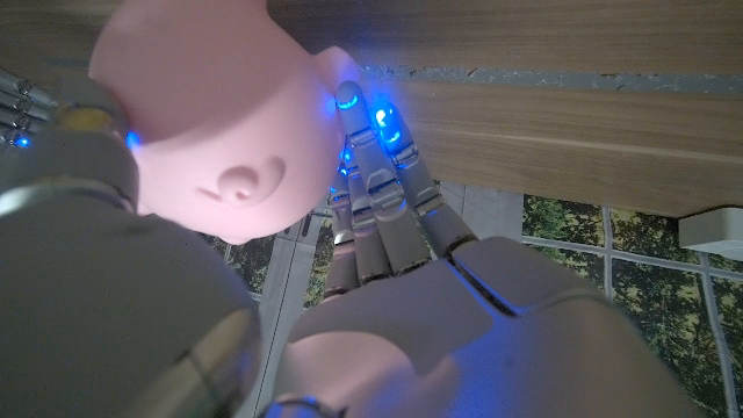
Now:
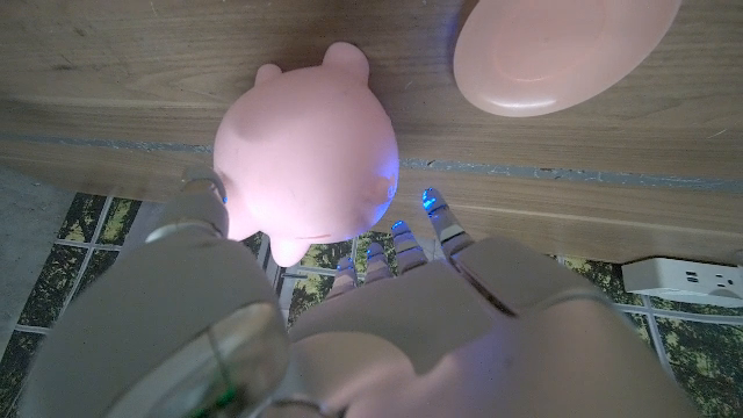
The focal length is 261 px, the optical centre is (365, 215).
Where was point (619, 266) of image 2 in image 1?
[676, 220]
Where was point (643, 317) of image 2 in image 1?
[697, 276]
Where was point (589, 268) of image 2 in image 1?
[638, 221]
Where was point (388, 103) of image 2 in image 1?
out of view
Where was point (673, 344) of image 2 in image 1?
[729, 305]
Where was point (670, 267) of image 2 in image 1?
[739, 220]
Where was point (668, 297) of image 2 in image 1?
[731, 256]
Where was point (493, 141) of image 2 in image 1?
[550, 33]
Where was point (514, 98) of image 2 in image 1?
out of view
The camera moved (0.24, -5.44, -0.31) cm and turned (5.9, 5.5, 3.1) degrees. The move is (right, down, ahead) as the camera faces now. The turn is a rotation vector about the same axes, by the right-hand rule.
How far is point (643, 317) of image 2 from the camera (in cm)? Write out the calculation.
In image 1: (697, 276)
Lens distortion: small, but non-square pixels can throw off triangulation
Depth by eye ~ 42.2 cm
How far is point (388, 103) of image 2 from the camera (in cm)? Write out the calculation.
In image 1: out of view, so can't triangulate
Depth by eye ~ 21.3 cm
